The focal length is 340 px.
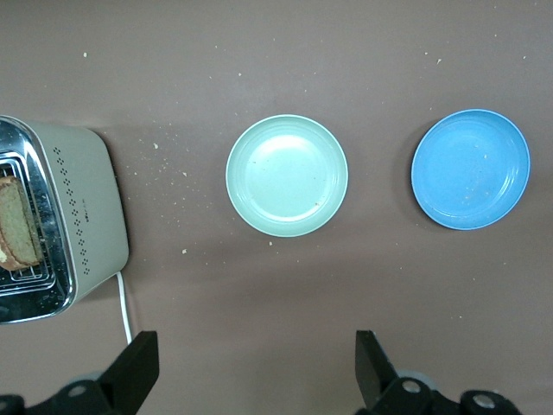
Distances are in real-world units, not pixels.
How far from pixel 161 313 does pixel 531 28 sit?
785mm

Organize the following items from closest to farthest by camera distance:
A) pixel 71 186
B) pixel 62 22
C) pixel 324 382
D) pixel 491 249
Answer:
pixel 71 186 → pixel 62 22 → pixel 491 249 → pixel 324 382

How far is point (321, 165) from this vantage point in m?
0.556

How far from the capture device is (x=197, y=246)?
22.95 inches

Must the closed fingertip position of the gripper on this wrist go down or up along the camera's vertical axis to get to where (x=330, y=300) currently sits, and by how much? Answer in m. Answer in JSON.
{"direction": "down", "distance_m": 0.098}

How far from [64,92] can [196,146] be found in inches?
9.00

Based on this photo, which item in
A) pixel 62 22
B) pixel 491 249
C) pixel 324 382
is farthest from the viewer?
pixel 324 382

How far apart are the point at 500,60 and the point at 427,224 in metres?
0.291

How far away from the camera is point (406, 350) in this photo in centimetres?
62.0

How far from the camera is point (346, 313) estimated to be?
0.606 metres

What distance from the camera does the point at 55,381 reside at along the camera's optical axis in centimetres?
61.9

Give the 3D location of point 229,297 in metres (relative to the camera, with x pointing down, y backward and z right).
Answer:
(0.155, -0.599, -0.089)

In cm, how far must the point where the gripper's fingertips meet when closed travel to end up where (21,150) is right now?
37.6

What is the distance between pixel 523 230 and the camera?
0.584m

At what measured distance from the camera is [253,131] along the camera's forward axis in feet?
1.760

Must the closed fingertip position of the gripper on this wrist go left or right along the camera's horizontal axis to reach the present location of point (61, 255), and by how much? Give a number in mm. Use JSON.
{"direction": "left", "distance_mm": 252}

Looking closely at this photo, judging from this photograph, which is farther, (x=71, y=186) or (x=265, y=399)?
(x=265, y=399)

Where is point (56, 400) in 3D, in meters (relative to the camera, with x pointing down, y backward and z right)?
(0.057, -0.100, -0.067)

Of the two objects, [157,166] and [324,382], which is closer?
[157,166]

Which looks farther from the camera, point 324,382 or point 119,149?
point 324,382

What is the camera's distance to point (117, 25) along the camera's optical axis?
52.4 cm

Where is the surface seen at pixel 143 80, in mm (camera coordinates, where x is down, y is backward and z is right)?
(-211, -538, -220)

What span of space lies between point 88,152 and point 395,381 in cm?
50.5

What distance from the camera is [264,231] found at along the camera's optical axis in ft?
1.841

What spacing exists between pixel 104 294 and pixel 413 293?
0.553 meters

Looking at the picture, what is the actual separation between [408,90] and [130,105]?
0.456m

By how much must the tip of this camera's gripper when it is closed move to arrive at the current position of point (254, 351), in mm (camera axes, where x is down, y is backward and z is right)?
(196, -451, -35)
